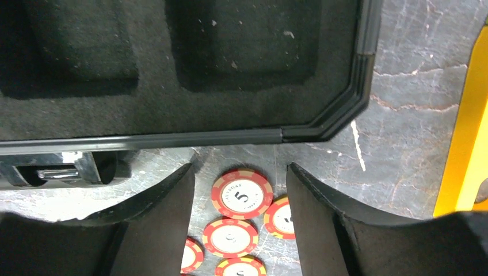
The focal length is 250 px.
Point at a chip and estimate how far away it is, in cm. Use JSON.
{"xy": [241, 195], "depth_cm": 16.0}
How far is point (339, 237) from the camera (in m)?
0.068
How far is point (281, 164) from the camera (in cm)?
15.3
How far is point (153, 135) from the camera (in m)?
0.078
